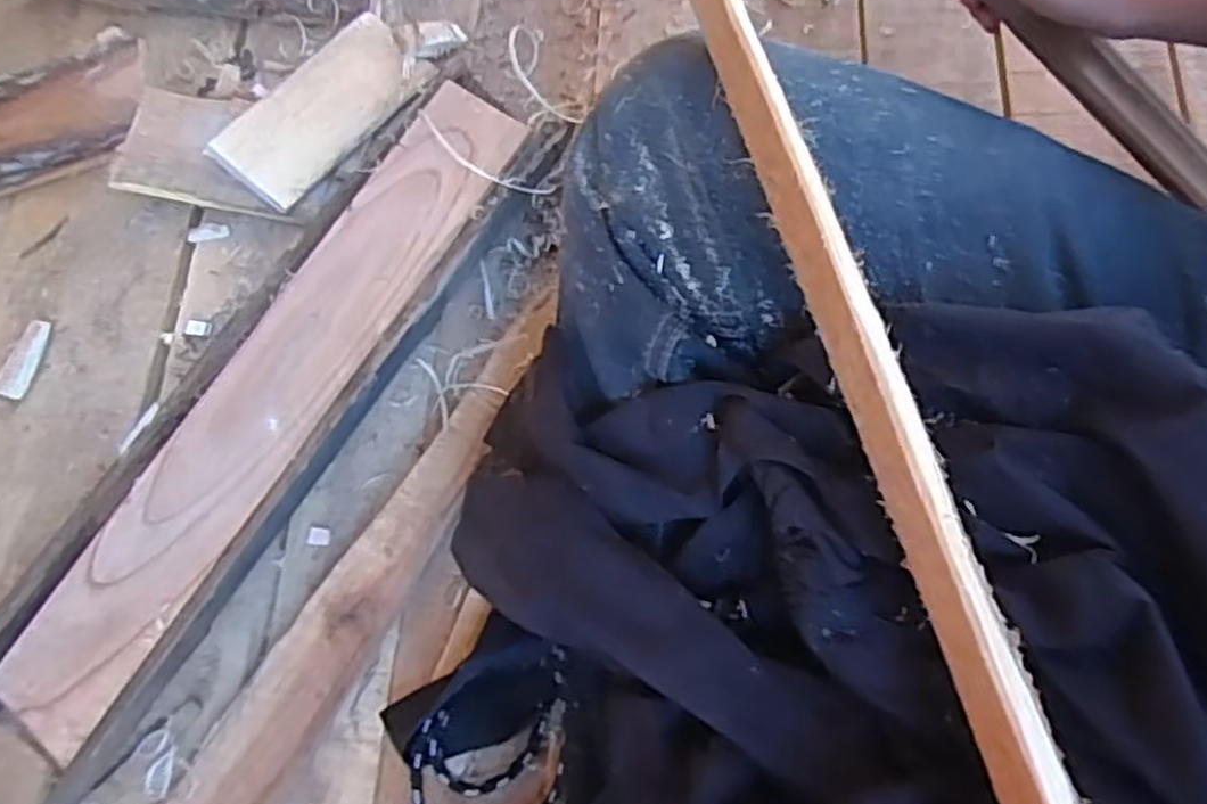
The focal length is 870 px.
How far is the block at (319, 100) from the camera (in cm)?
55.4
